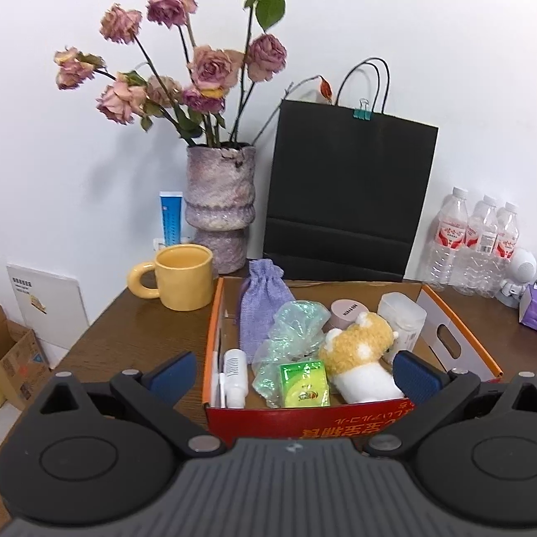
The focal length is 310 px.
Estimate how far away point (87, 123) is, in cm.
55.3
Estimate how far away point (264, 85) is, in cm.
50.8
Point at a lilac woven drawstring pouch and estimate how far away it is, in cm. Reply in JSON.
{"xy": [262, 302], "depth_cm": 40.1}
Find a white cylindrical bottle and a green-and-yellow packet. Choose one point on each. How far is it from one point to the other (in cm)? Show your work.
White cylindrical bottle: at (234, 374), depth ≈ 32.7 cm
Green-and-yellow packet: at (303, 382), depth ≈ 30.7 cm
Difference across the image ≈ 7.6 cm
Depth difference = 32.7 − 30.7 = 2.0 cm
Distance = √(difference across the image² + depth difference²) = √(7.6² + 2.0²) = 7.9 cm
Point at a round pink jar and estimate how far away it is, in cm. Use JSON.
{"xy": [345, 310], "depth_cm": 42.4}
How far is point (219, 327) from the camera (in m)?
0.36
